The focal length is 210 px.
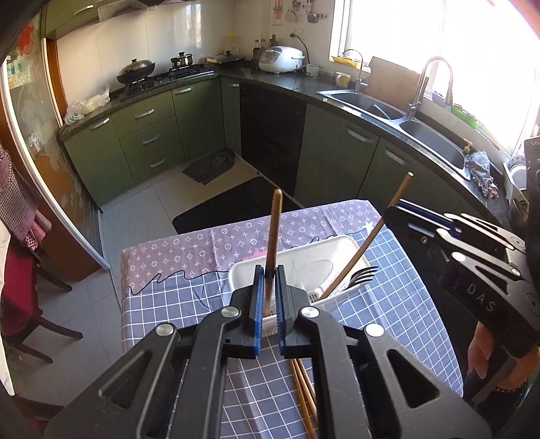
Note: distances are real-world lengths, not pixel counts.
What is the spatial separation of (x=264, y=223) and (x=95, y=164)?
1.464 m

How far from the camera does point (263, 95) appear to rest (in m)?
1.073

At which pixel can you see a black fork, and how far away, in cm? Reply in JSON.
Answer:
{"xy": [361, 275], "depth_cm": 20.0}

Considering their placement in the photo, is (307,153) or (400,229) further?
(307,153)

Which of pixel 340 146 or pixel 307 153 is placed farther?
pixel 307 153

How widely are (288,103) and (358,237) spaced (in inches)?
33.80

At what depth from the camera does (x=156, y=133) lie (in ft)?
4.261

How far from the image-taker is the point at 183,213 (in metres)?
1.397

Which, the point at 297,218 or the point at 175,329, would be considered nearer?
the point at 175,329

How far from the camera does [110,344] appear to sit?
0.758m

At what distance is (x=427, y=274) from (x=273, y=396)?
874 mm

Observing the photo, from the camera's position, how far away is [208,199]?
4.885 ft

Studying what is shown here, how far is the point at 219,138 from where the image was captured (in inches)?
68.44

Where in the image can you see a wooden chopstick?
(274,233)

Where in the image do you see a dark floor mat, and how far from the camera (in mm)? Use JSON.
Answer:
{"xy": [236, 206], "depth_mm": 1437}

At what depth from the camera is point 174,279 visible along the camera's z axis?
34.9 centimetres

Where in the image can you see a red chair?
(17, 290)

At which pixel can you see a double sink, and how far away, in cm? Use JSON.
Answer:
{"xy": [398, 115], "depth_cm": 84.1}

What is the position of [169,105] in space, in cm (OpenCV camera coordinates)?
(-71.6, -84.1, 121.1)

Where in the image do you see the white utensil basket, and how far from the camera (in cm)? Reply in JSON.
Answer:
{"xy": [324, 248], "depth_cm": 22.8}

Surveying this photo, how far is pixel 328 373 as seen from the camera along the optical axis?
4.9 cm

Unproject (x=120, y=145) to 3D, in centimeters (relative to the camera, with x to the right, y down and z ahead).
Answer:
(-106.5, -55.0, 115.3)

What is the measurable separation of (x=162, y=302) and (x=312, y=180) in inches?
40.10
